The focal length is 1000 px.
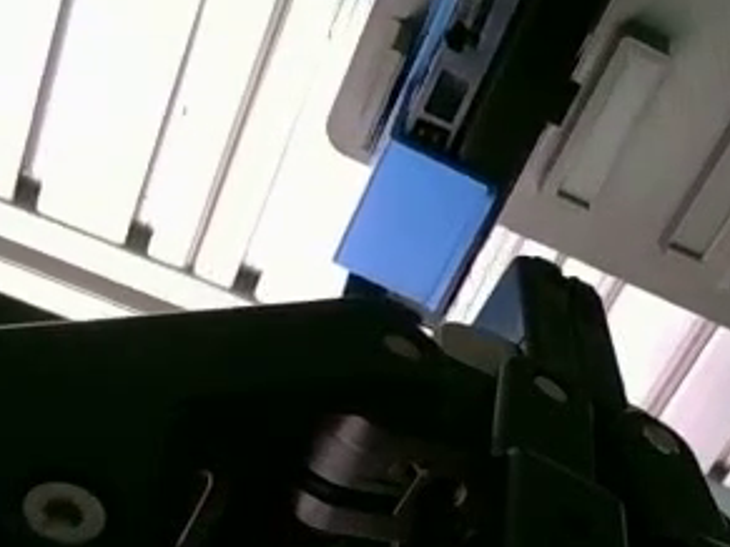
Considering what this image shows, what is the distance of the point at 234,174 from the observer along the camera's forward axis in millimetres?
349

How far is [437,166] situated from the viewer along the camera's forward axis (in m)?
0.175

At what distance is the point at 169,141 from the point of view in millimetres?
347

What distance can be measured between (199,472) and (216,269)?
0.884 ft

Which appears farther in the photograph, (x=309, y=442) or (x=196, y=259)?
(x=196, y=259)

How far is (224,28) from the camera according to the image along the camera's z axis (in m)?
0.329

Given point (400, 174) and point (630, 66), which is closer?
point (400, 174)

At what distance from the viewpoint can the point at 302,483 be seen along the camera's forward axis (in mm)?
110

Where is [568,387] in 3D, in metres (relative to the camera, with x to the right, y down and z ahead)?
(0.026, 0.014, 0.123)

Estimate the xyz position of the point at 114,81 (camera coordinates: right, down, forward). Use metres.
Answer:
(-0.080, -0.061, 0.340)

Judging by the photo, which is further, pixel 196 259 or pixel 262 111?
pixel 196 259

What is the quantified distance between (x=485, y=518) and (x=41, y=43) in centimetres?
28.6

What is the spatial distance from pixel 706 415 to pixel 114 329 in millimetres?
314

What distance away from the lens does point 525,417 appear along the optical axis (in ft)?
0.366

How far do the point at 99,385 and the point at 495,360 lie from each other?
0.060 metres

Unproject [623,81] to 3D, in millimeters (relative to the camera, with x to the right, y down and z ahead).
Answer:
(80, -59, 307)

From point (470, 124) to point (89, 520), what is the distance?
116 mm

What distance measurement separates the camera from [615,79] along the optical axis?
1.007 ft

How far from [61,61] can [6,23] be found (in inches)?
0.76

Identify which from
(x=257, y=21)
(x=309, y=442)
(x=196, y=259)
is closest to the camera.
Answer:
(x=309, y=442)

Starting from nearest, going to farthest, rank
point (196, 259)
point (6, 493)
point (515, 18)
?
1. point (6, 493)
2. point (515, 18)
3. point (196, 259)

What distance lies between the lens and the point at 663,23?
1.005ft

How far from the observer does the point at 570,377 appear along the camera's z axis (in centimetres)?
12.6
